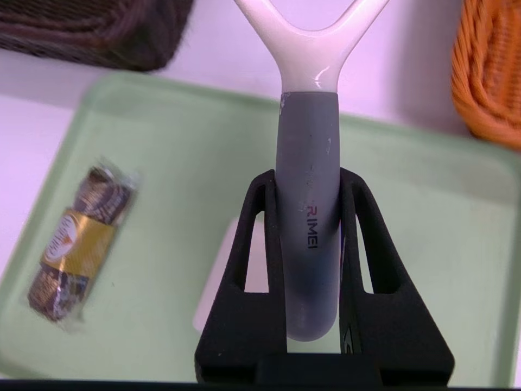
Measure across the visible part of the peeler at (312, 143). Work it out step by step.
Real size ≈ 10.0 cm
Edges: (312, 31), (312, 340)
Apparent size = 340 - 31 = 309 px
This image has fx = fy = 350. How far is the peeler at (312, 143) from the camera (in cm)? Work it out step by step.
Distance = focal length · real size / apparent size = 350 · 10.0 / 309 = 11.3 cm
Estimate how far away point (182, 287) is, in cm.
27.5
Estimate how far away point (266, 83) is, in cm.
31.6
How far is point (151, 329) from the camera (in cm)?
27.0
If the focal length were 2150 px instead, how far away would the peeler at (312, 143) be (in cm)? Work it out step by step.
Distance = focal length · real size / apparent size = 2150 · 10.0 / 309 = 69.6 cm
